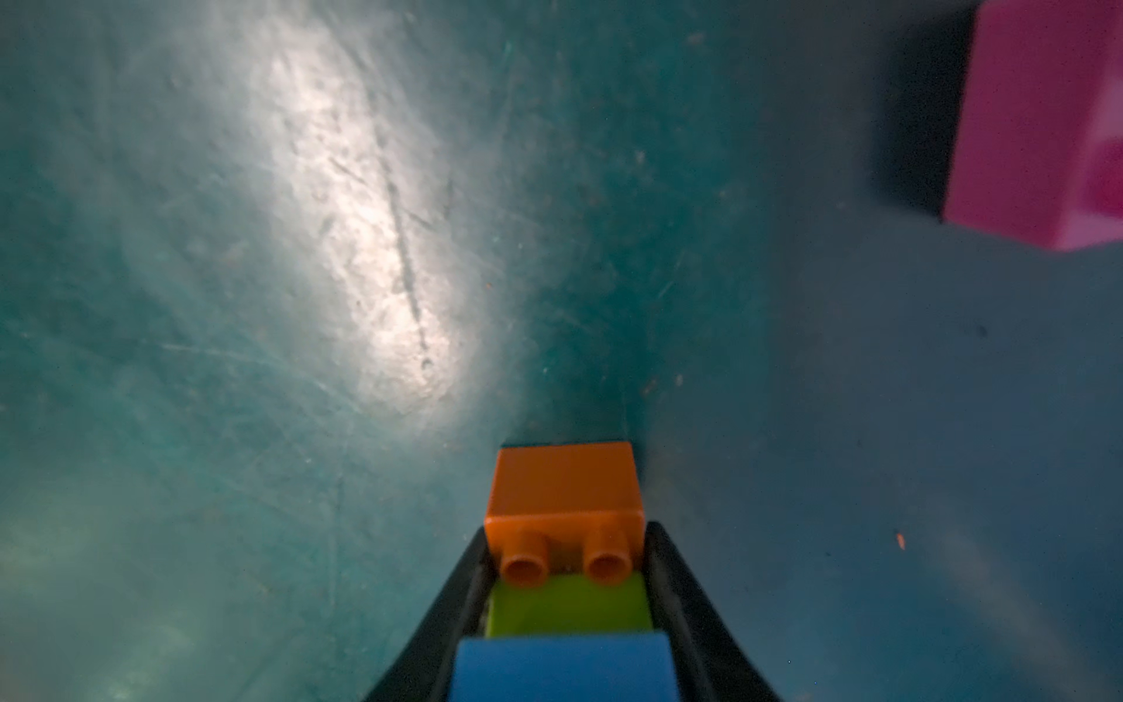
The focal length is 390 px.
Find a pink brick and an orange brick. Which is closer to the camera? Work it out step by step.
Pink brick: at (1015, 147), depth ≈ 5.6 cm
Orange brick: at (563, 522), depth ≈ 7.9 cm
Comparison: 5.6 < 7.9
Closer: pink brick
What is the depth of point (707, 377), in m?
0.085
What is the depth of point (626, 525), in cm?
7.8
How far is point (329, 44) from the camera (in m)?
0.061
